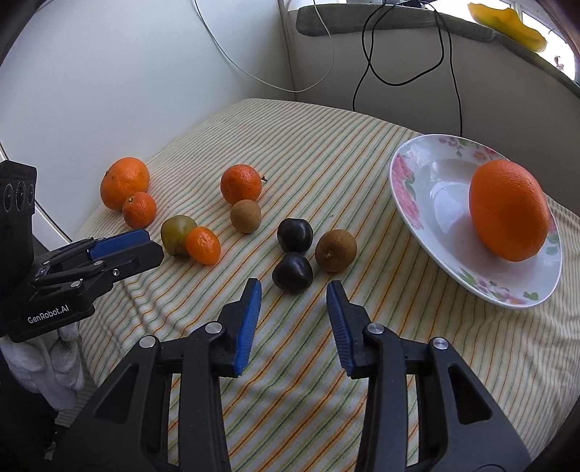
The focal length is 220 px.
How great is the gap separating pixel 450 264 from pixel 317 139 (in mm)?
199

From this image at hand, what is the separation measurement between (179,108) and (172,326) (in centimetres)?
36.2

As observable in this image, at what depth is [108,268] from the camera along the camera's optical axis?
0.328 ft

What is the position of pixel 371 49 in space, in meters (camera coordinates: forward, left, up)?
(0.293, -0.149, 0.332)

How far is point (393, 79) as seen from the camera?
0.34 meters

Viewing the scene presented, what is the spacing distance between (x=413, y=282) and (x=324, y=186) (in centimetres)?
11.2

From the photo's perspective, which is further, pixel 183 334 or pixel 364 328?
pixel 183 334

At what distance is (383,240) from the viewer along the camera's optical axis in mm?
150

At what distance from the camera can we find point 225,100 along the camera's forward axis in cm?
38.6

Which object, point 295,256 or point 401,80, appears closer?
point 295,256

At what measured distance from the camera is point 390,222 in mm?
159

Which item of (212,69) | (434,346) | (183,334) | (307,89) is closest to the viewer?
(434,346)

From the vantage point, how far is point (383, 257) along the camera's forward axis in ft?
0.47

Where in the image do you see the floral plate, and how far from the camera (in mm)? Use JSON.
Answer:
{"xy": [410, 189], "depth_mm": 147}

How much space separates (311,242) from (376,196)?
7.4cm

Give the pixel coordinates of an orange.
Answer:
(508,211)

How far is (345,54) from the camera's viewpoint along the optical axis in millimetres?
355

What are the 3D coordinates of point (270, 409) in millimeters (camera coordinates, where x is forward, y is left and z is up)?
(90, 11, -95)

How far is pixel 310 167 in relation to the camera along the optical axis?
0.21 meters
